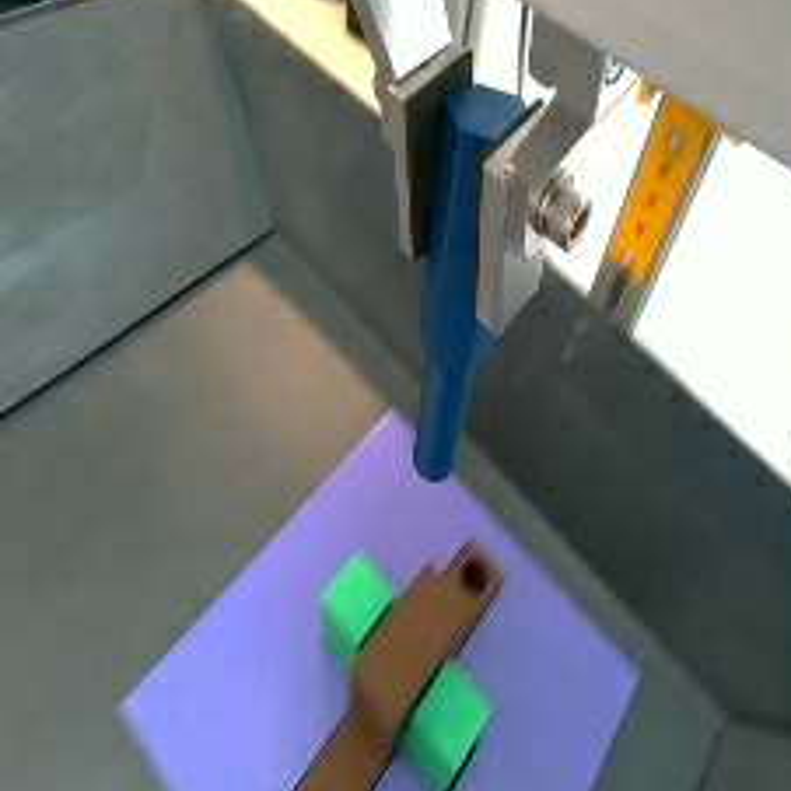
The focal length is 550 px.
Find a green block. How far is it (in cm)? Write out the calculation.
Pixel: (439, 736)
Opposite edges: (421, 775), (468, 681)
Size in the image = √((468 - 421)² + (775 - 681)²) = 105 px
Real size ≈ 5.8 cm
Depth = focal length × real size / size in the image = 550 × 5.8 / 105 = 30.4 cm
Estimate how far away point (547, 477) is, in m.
0.46
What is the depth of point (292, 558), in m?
0.37
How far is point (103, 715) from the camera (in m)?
0.36
